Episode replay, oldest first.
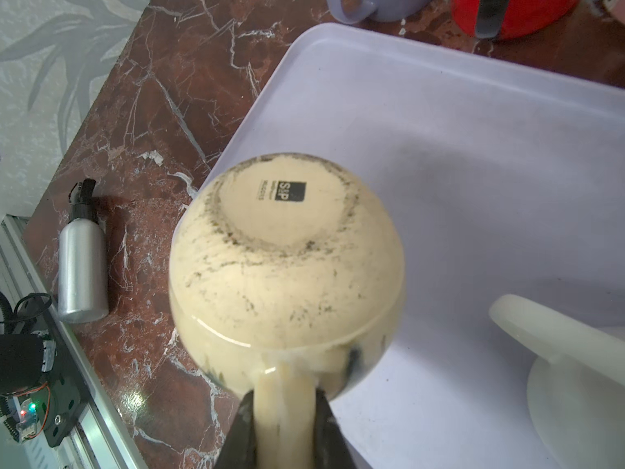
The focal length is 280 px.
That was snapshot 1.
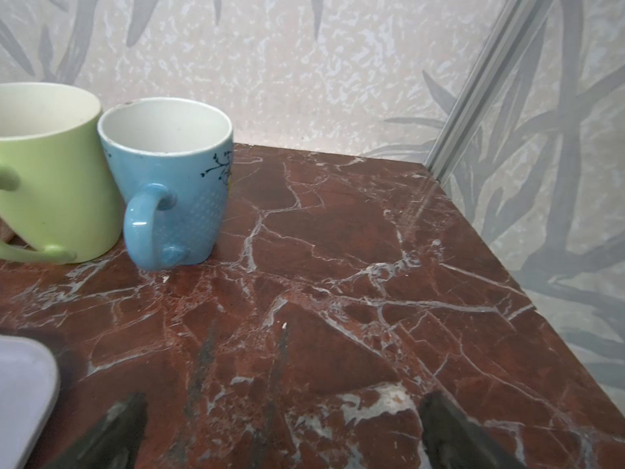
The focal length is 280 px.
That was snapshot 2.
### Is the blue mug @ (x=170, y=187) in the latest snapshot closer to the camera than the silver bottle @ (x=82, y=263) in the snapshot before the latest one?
yes

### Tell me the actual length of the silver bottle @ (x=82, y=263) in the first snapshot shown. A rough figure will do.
17 centimetres

